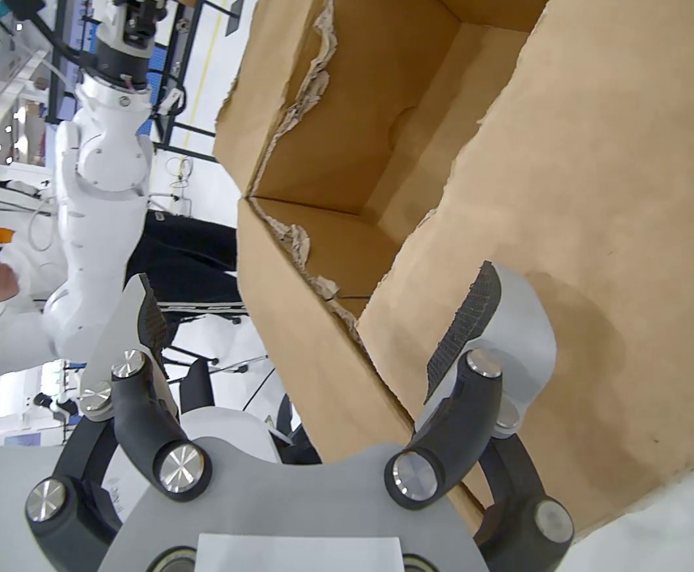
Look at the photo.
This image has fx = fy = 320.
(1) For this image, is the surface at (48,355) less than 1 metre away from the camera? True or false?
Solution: True.
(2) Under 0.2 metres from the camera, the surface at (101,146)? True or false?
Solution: False.
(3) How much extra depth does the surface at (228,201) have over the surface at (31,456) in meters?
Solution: 1.920 metres.
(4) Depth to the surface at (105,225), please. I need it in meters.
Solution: 0.379 metres.
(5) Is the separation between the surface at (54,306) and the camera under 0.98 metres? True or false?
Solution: True.
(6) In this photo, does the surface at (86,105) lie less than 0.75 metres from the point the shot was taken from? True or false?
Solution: True.
